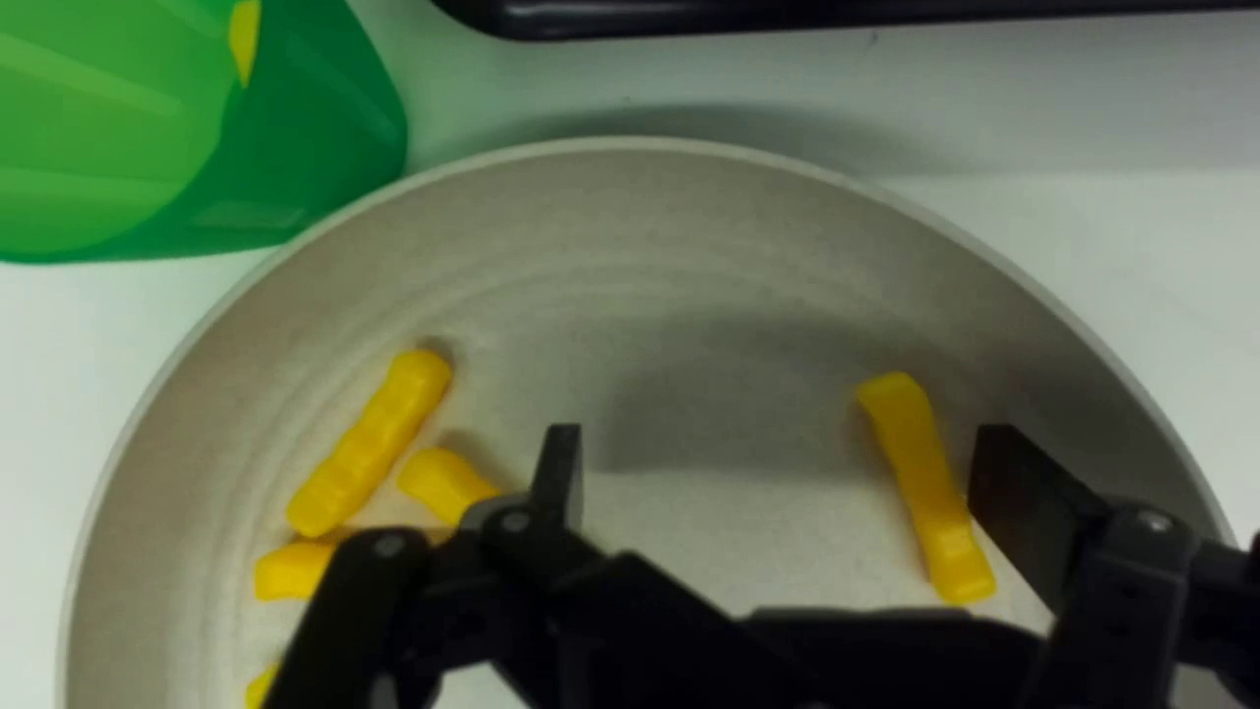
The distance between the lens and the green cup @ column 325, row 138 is 13.5 cm.
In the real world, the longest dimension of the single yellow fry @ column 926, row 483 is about 5.6 cm.
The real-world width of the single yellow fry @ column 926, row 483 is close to 1.2 cm.
